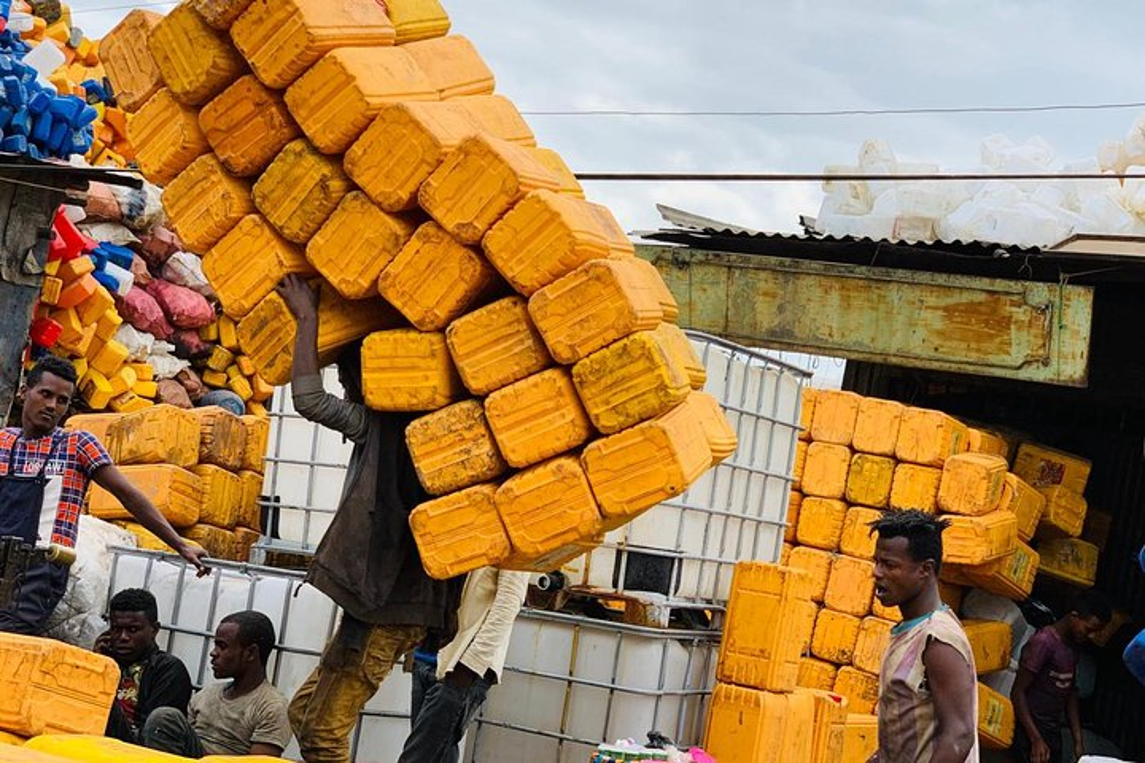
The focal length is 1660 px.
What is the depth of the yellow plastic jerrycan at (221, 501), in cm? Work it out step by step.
Edges: (217, 466), (217, 527)
Real size ≈ 33.5 cm
Apparent size = 527 - 466 = 61 px
Distance = focal length · real size / apparent size = 1660 · 33.5 / 61 = 911.6 cm
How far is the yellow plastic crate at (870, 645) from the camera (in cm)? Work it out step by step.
Edges: (879, 618), (862, 671)
Real size ≈ 34.8 cm
Apparent size = √((879 - 862)² + (671 - 618)²) = 56 px
Distance = focal length · real size / apparent size = 1660 · 34.8 / 56 = 1031.6 cm
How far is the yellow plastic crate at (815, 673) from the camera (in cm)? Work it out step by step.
Edges: (799, 669), (835, 679)
Real size ≈ 24.2 cm
Apparent size = √((835 - 799)² + (679 - 669)²) = 37 px
Distance = focal length · real size / apparent size = 1660 · 24.2 / 37 = 1085.7 cm
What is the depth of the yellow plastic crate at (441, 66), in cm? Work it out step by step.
Edges: (398, 46), (494, 89)
Real size ≈ 41.6 cm
Apparent size = √((494 - 398)² + (89 - 46)²) = 105 px
Distance = focal length · real size / apparent size = 1660 · 41.6 / 105 = 657.7 cm
